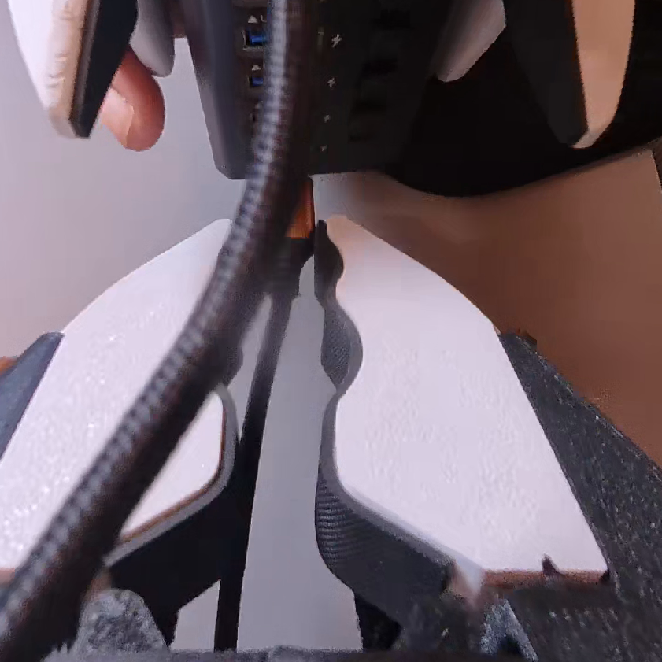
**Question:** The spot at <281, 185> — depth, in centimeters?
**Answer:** 6.1 centimeters

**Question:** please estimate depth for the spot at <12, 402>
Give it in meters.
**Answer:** 0.080 meters

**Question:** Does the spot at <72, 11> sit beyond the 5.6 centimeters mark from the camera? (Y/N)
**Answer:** Y

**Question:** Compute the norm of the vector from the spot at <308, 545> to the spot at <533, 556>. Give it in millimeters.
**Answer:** 124 millimeters

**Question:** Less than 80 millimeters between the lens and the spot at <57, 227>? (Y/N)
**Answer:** N

